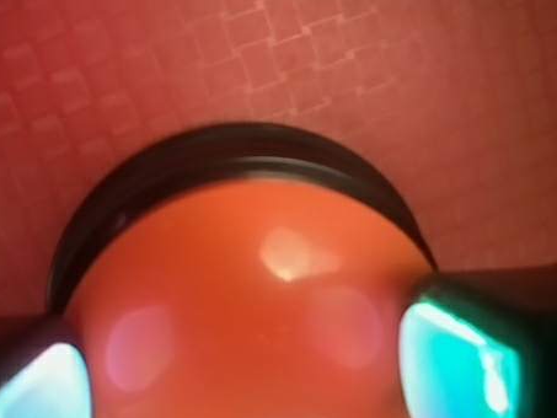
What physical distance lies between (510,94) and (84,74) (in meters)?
0.102

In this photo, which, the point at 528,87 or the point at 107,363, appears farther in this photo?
the point at 528,87

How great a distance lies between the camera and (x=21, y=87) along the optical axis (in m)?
0.080

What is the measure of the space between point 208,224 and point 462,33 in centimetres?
7.9

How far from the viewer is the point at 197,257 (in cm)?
6.4

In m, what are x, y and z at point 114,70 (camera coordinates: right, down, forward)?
(-0.035, -0.030, 0.083)

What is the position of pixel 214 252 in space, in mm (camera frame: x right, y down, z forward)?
(-10, 7, 64)

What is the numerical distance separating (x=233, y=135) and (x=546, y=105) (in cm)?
8.4

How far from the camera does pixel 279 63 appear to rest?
9.0 cm

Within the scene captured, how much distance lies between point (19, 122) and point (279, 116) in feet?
0.189

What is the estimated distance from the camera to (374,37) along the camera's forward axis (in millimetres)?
93

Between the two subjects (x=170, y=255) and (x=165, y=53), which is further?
(x=165, y=53)

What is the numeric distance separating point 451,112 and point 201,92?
0.061m

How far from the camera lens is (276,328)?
2.67 inches

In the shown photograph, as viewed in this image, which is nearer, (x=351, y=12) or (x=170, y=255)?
(x=170, y=255)

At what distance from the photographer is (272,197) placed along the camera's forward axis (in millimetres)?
63

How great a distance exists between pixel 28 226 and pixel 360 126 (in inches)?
3.14

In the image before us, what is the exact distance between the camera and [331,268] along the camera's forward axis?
6.6 centimetres

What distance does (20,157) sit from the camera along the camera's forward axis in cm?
8.3

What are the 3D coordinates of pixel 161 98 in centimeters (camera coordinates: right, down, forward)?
(-2.5, -2.4, 8.6)

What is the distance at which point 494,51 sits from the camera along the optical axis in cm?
9.9
